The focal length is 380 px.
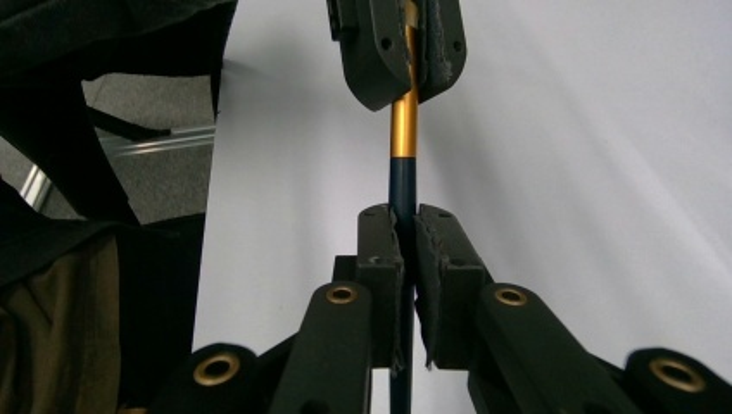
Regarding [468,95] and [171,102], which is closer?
[468,95]

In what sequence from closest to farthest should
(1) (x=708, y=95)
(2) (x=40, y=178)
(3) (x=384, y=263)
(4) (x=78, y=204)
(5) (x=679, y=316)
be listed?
(3) (x=384, y=263)
(5) (x=679, y=316)
(1) (x=708, y=95)
(4) (x=78, y=204)
(2) (x=40, y=178)

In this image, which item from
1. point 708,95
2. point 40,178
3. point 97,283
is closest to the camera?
point 708,95

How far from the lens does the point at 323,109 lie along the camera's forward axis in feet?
0.920

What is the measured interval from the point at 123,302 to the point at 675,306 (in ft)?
1.204

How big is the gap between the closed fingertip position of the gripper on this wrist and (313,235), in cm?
11.2

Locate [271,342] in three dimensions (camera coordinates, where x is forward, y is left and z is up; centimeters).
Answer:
(18.3, 4.6, -6.6)

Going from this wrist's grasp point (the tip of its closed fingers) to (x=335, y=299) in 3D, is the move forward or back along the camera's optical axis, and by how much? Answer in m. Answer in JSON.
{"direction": "back", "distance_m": 0.045}

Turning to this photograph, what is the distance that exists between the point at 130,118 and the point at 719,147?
1.538 meters

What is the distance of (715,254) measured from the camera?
0.194 meters

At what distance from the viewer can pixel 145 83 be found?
4.711 ft

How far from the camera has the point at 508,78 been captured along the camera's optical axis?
0.945 feet

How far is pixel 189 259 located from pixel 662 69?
1.391ft

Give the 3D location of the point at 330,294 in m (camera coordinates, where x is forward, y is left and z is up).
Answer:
(0.068, 0.006, -0.016)

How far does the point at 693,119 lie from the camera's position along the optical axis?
25.1 centimetres

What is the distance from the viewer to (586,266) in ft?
0.639

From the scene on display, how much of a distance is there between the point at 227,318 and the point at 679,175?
0.897 ft

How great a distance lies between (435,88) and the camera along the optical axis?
0.103m

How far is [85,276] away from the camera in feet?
0.979

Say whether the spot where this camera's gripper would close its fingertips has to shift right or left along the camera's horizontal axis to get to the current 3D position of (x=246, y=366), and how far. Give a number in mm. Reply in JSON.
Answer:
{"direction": "left", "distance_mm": 26}

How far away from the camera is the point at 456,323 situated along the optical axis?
2.87 inches

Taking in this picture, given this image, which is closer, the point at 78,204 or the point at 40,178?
the point at 78,204

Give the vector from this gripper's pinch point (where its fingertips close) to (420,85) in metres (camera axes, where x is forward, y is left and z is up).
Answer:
(-0.007, -0.007, 0.041)

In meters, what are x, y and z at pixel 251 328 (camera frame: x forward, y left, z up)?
(0.188, 0.057, -0.061)

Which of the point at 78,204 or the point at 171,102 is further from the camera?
the point at 171,102

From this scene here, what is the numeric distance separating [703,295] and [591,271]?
50 millimetres
